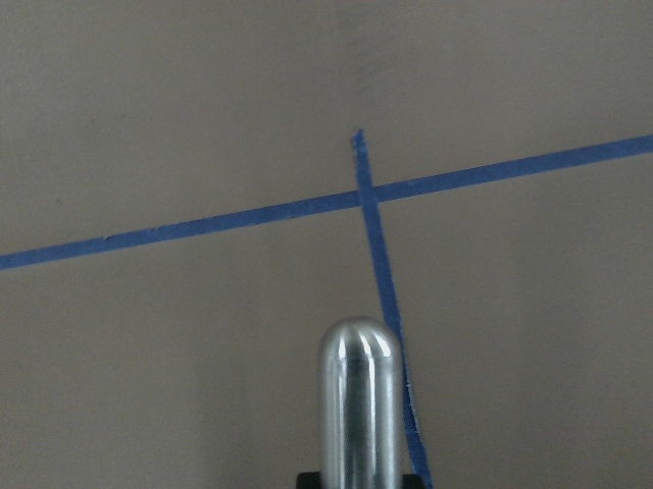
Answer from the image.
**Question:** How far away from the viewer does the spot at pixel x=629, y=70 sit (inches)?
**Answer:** Roughly 11.7 in.

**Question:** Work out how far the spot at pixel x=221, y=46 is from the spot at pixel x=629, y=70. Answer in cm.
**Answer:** Roughly 26.4 cm.

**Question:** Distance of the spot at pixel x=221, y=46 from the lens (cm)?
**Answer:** Roughly 32.3 cm.

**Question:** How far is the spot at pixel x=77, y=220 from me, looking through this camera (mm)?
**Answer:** Roughly 322 mm.

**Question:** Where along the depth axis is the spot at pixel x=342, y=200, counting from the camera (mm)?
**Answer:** Roughly 303 mm.

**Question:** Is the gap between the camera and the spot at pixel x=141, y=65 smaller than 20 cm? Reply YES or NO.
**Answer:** NO.

